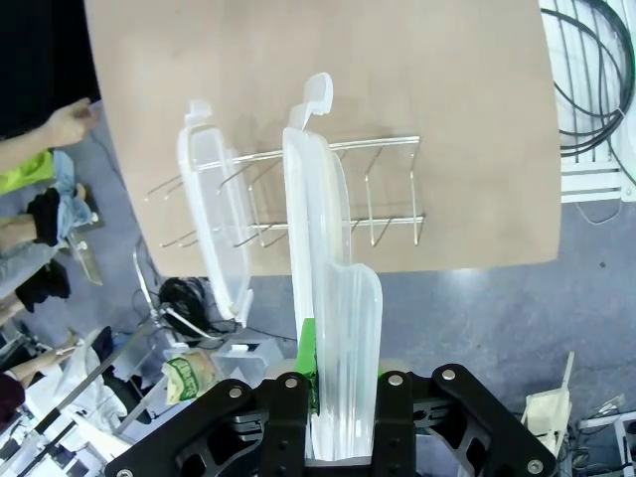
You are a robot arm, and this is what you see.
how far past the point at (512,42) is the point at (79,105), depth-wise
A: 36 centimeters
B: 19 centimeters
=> A
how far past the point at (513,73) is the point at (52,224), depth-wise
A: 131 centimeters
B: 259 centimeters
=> A
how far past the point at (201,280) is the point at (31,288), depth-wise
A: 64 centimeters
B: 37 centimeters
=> B
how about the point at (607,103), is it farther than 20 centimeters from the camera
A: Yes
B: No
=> A
